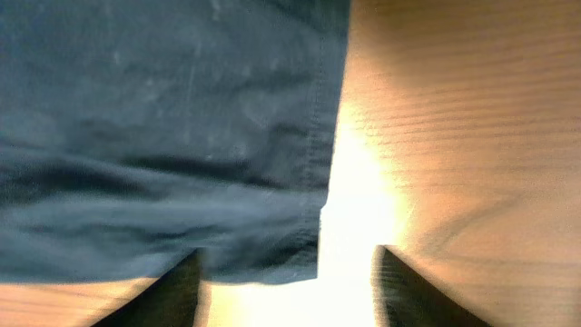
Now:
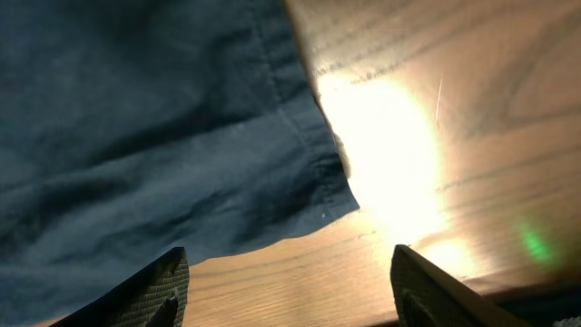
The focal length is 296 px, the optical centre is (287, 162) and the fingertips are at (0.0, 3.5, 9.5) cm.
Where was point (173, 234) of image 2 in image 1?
[159, 246]
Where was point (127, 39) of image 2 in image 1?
[218, 93]
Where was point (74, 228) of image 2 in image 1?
[72, 207]
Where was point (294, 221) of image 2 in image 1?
[270, 271]
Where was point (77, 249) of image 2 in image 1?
[61, 225]
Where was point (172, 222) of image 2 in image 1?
[162, 236]
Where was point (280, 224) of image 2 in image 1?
[258, 269]
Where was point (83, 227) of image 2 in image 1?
[80, 209]
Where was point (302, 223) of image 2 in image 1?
[275, 275]
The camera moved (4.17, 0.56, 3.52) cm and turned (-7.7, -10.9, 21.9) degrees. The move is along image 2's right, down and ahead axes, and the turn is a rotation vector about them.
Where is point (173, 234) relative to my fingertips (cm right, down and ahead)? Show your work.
Same point in image 1: (159, 246)
Lens distortion: small
Corrected for the turn = (159, 246) rotated by (7.7, 10.9, -21.9) degrees = (253, 230)
Shift in x = 253 − 173 = 80 px
Pixels from centre = 253 − 287 = -34 px
Depth = (focal length × move right − pixels from centre × move ahead) ÷ shift = (296 × 4.17 − (-34) × 3.52) ÷ 80 = (1234.32 − (-119.68)) ÷ 80 = 1354 ÷ 80 = 16.9 cm
Right of the camera = (x − centre x) × depth ÷ focal length = (173 − 287) × 16.9 ÷ 296 = -6.5 cm
Down from the camera = (y − centre y) × depth ÷ focal length = (234 − 162) × 16.9 ÷ 296 = 4.1 cm
Offset = (right, down, depth) − fingertips = (-6.5, 4.1, 16.9) − (0.0, 3.5, 9.5) = (-6.5, 0.6, 7.4) cm
Between the fingers? no
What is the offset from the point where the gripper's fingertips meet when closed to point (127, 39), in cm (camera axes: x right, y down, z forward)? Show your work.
Same point in image 1: (218, 93)
Lens distortion: small
Corrected for the turn = (218, 93) rotated by (7.7, 10.9, -21.9) degrees = (245, 74)
Shift in x = 245 − 127 = 118 px
Pixels from centre = 245 − 287 = -42 px
Depth = (focal length × move right − pixels from centre × move ahead) ÷ shift = (296 × 4.17 − (-42) × 3.52) ÷ 118 = (1234.32 − (-147.84)) ÷ 118 = 1382.16 ÷ 118 = 11.7 cm
Right of the camera = (x − centre x) × depth ÷ focal length = (127 − 287) × 11.7 ÷ 296 = -6.3 cm
Down from the camera = (y − centre y) × depth ÷ focal length = (39 − 162) × 11.7 ÷ 296 = -4.9 cm
Offset = (right, down, depth) − fingertips = (-6.3, -4.9, 11.7) − (0.0, 3.5, 9.5) = (-6.3, -8.4, 2.2) cm
Between the fingers? no
